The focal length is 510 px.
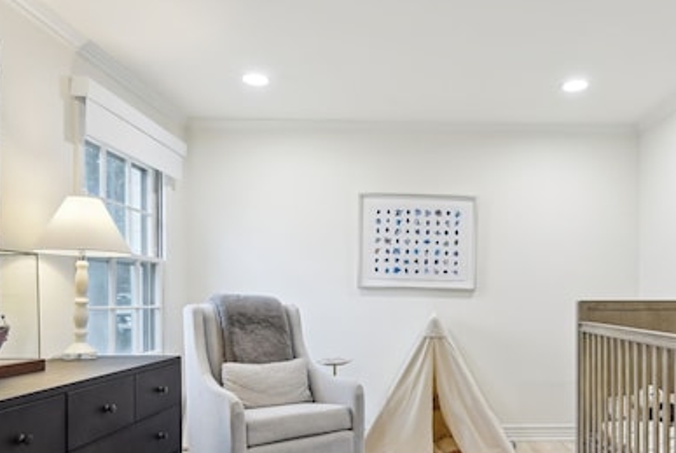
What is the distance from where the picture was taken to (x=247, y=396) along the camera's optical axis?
2.68 meters

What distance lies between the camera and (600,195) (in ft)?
11.6

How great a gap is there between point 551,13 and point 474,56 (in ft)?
1.67

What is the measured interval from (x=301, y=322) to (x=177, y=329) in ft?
2.82

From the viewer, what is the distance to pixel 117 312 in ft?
10.3

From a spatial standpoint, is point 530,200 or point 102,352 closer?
point 102,352

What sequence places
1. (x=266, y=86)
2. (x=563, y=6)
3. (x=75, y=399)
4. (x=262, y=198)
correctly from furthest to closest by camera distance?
(x=262, y=198) > (x=266, y=86) > (x=563, y=6) > (x=75, y=399)

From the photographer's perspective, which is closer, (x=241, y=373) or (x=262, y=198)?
(x=241, y=373)

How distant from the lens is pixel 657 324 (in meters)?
2.27

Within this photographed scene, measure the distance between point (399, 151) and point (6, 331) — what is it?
2.56 metres

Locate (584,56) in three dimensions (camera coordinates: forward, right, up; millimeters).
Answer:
(2567, 1272, 867)

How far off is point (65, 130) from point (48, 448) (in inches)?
62.3

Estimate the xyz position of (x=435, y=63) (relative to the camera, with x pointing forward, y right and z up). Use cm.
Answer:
(278, 54, 85)

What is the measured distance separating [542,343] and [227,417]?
227 cm

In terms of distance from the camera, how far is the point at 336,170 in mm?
3811

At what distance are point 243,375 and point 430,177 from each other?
1.91 m

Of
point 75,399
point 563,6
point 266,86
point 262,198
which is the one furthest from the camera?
point 262,198

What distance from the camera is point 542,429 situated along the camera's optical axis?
3.37 meters

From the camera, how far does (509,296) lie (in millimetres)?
3535

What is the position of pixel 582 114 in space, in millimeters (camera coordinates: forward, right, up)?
(3374, 1677, 763)

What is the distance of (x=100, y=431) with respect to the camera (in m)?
1.85

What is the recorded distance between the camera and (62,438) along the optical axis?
168cm
